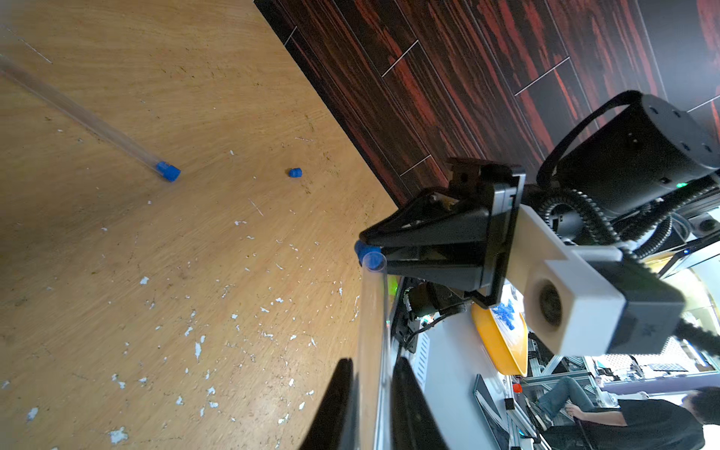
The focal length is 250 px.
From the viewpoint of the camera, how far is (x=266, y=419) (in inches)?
10.96

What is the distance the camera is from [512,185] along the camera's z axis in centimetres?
15.5

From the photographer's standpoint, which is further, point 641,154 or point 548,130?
point 548,130

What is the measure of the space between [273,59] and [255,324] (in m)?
0.546

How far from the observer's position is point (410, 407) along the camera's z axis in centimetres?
7.1

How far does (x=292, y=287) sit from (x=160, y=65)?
342 millimetres

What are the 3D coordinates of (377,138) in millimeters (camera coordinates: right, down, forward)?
(26, -236, 715)

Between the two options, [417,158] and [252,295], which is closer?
[252,295]

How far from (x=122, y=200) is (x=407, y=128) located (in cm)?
59.7

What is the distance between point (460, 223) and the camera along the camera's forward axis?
0.155 meters

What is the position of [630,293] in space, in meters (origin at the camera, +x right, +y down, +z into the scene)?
(0.109, 0.025, 0.105)

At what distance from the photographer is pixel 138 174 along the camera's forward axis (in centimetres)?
27.7

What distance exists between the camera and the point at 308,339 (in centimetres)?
35.7

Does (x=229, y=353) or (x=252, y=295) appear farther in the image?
(x=252, y=295)

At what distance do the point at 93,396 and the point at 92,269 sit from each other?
96 millimetres

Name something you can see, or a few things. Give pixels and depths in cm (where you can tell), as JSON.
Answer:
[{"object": "held tube", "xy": [374, 331]}, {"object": "capped tube", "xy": [77, 113], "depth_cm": 25.6}, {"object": "loose stopper", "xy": [295, 172], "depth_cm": 46.4}]

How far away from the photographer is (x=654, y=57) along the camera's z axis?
1.594ft

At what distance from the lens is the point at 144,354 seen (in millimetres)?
225
